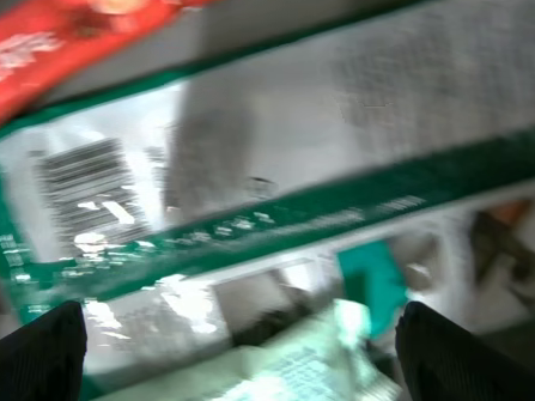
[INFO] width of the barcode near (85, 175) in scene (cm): 3.3
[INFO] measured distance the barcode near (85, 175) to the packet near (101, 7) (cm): 5.7
